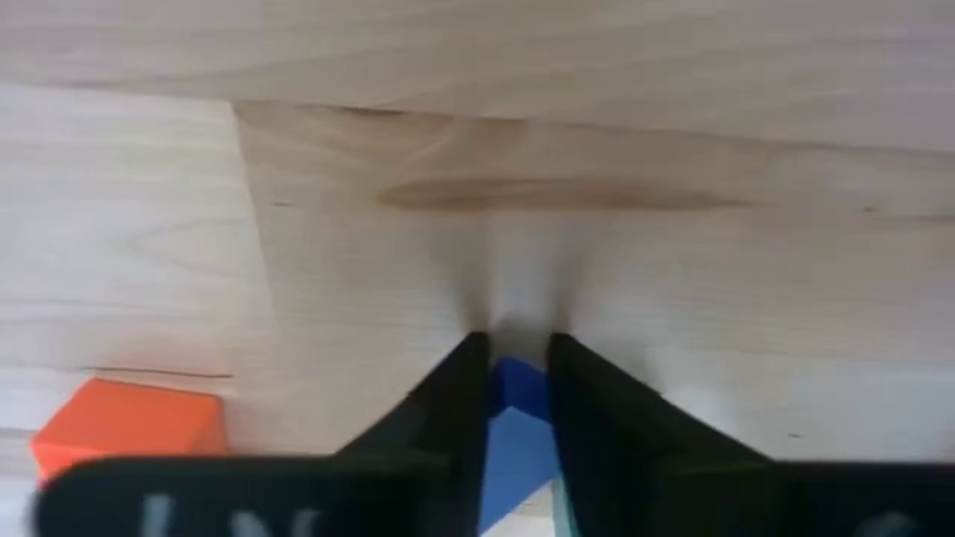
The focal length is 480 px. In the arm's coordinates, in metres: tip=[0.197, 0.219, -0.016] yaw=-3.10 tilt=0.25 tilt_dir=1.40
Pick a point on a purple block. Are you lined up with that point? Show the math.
Purple block: at (514, 391)
Spot straight below the gripper: (522, 346)
Error right in the image ≈ -0.002 m
Error up in the image ≈ 0.001 m
Image right, in the arm's axes = (cos(yaw), sin(yaw)) = (cos(-3.10), sin(-3.10)) = (-0.999, -0.042)
Image up, in the arm's axes = (-sin(yaw), cos(yaw)) = (0.042, -0.999)
Move = error right × image right + error up × image up = -0.002 × (-0.999, -0.042) + 0.001 × (0.042, -0.999) = (0.002, -0.001) m
New position = tip + move = (0.197, 0.219) + (0.002, -0.001) = (0.199, 0.218) m
Length of the move = √(0.002² + (-0.001)²) = 0.002 m
Lined up (within 0.02 m)? 0.002 < 0.02, so yes
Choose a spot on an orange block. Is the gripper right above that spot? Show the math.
Orange block: at (127, 425)
Spot straight below the gripper: (522, 346)
Error right in the image ≈ -0.087 m
Error up in the image ≈ -0.013 m
Image right, in the arm's axes = (cos(yaw), sin(yaw)) = (cos(-3.10), sin(-3.10)) = (-0.999, -0.042)
Image up, in the arm's axes = (-sin(yaw), cos(yaw)) = (0.042, -0.999)
Move = error right × image right + error up × image up = -0.087 × (-0.999, -0.042) + (-0.013) × (0.042, -0.999) = (0.086, 0.017) m
New position = tip + move = (0.197, 0.219) + (0.086, 0.017) = (0.283, 0.236) m
Length of the move = √(0.086² + 0.017²) = 0.088 m
Lined up (within 0.02 m)? 0.088 ≥ 0.02, so no
